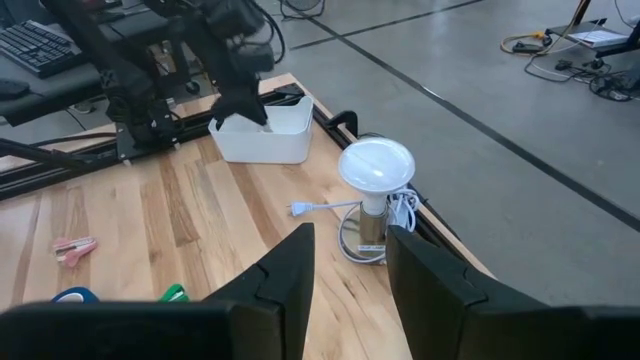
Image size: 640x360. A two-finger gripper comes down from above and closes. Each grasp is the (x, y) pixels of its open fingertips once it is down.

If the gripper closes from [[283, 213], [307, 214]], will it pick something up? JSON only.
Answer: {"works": false, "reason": "finger_hits_object"}

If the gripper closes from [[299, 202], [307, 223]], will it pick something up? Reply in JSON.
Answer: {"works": true}

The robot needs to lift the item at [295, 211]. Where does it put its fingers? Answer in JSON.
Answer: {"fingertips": [[306, 227], [307, 200]]}

